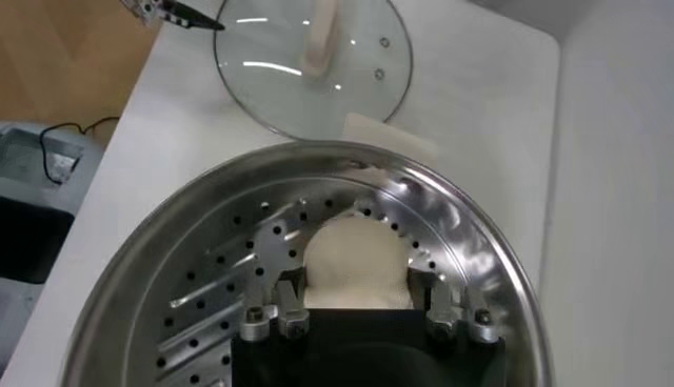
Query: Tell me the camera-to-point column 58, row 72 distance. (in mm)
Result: 1126 mm.
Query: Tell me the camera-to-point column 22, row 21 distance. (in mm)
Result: 1138 mm.
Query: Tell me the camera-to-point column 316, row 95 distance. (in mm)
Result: 467 mm.
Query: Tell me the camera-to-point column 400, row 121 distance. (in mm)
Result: 484 mm.
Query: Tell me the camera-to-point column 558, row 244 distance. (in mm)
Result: 475 mm.
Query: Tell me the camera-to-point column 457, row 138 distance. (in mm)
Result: 497 mm.
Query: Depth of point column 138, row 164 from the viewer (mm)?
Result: 417 mm.
